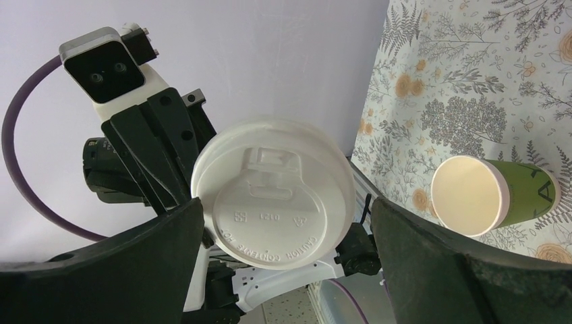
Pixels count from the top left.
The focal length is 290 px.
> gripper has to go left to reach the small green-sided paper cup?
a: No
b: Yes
a
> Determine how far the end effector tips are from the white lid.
1.4 centimetres
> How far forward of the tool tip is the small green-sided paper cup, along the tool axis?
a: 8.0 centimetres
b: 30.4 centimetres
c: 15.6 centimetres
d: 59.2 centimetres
a
